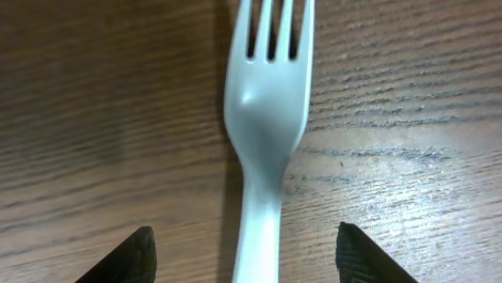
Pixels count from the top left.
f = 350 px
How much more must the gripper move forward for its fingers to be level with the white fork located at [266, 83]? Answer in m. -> 0.028m
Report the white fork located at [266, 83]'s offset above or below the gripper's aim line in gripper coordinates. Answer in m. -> up: 0.037m
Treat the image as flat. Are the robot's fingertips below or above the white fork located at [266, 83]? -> below
